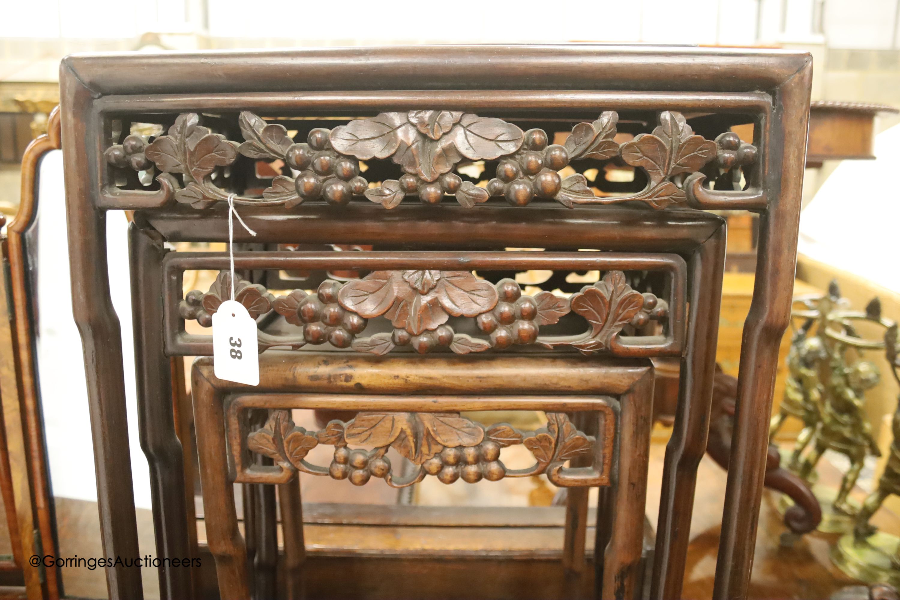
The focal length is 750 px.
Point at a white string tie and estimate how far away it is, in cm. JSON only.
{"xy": [231, 235], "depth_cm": 44.4}
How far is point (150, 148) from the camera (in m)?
0.434
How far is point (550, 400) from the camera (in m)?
0.469
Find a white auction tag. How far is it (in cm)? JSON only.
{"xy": [235, 344], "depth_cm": 45.1}
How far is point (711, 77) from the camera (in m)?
0.422
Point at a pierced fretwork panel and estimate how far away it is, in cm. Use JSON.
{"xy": [425, 159], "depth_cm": 42.8}
